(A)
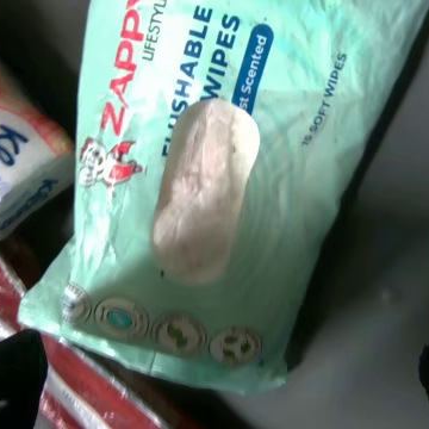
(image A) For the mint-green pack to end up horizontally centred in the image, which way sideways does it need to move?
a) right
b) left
b)
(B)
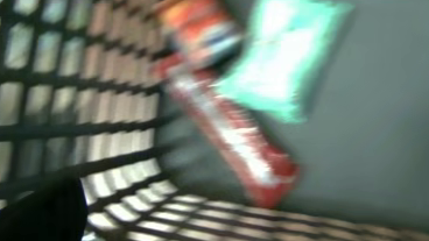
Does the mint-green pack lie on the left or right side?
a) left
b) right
b)
